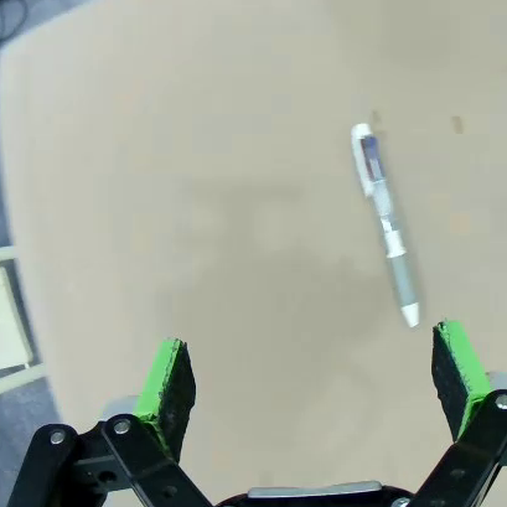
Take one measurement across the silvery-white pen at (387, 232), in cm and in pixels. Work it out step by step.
Physical size ≈ 14.3 cm
Edge pixels: (359, 124), (412, 326)
Size in pixels = √((412 − 359)² + (326 − 124)²) = 209 px
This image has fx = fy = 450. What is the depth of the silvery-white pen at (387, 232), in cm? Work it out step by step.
Depth = focal length × physical size ÷ size in pixels = 450 × 14.3 ÷ 209 = 30.8 cm
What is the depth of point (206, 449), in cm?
32.1
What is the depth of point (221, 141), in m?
0.32
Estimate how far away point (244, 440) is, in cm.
31.7
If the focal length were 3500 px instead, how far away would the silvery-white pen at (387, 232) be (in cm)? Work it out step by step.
Depth = focal length × physical size ÷ size in pixels = 3500 × 14.3 ÷ 209 = 239.5 cm
